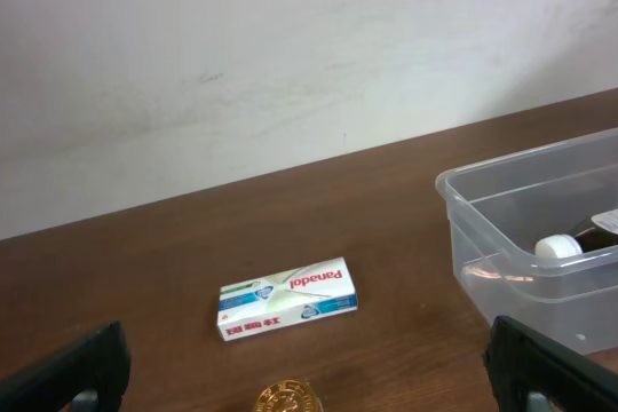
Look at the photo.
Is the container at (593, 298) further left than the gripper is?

No

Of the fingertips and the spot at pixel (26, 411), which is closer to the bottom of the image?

The spot at pixel (26, 411)

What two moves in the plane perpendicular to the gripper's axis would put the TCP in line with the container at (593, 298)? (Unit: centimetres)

right: 16.9 / down: 7.3

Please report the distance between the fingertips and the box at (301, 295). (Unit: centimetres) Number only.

23.5

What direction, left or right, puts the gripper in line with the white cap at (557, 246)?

right

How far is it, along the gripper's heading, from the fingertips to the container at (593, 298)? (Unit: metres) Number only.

0.103

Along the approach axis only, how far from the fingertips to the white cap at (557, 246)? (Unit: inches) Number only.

6.8

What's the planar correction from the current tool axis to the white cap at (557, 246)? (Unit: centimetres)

right: 19.1 / down: 8.1

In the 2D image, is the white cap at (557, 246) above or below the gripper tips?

Above

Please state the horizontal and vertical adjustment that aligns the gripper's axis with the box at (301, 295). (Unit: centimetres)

left: 0.9 / down: 14.1

